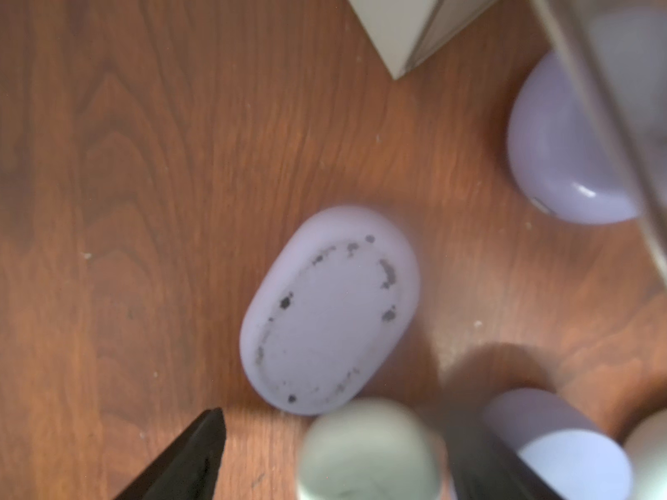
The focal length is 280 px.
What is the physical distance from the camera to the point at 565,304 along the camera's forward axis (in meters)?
0.097

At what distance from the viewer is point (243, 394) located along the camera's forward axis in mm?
107

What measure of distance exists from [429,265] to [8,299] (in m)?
0.152

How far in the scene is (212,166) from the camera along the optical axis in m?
0.093

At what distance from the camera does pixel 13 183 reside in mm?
95

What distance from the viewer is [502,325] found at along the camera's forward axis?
0.099 metres

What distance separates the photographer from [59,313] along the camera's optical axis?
0.338 ft

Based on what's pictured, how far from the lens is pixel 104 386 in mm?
108

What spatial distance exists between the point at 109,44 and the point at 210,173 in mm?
46

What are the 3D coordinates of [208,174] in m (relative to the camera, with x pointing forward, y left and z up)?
(0.093, 0.041, 0.023)

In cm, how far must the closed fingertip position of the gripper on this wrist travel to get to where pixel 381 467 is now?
2.0

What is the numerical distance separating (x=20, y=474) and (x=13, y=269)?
3.32 inches

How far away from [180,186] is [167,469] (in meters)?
0.075

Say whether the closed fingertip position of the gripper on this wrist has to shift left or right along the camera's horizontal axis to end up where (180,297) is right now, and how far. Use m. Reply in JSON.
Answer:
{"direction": "left", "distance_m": 0.056}

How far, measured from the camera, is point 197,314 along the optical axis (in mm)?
102

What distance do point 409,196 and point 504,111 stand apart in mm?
38

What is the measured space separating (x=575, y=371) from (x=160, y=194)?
0.160 meters

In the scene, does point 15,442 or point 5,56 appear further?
point 15,442

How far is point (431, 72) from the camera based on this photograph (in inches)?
3.39

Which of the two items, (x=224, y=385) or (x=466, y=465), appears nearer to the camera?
(x=466, y=465)

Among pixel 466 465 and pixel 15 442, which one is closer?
pixel 466 465

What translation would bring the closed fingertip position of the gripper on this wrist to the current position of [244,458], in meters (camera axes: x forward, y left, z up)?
(0.018, 0.037, -0.027)

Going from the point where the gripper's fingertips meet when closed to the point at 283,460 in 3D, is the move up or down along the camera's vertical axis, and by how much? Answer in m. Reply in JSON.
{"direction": "down", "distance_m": 0.028}

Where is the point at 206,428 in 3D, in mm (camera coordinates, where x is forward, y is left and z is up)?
(81, 37, -49)

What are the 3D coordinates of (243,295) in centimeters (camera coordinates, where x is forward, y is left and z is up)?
(10.0, 3.2, -1.5)
